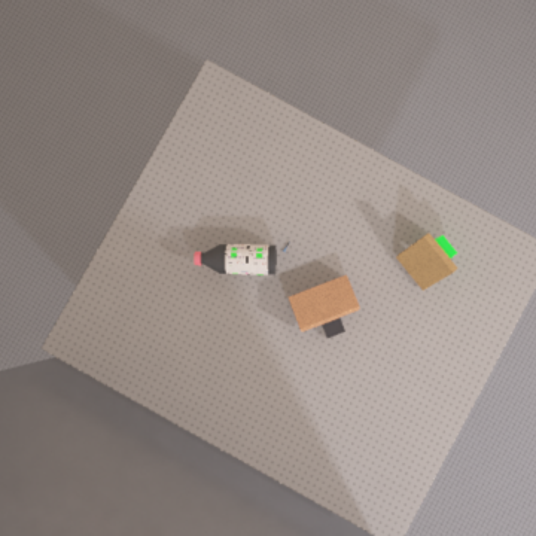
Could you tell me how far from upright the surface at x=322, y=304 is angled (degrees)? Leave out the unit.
77

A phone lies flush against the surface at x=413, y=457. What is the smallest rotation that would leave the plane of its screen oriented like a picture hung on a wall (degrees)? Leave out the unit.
90

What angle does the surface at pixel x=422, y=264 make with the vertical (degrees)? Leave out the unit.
37

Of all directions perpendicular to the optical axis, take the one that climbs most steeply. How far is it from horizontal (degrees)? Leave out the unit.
6

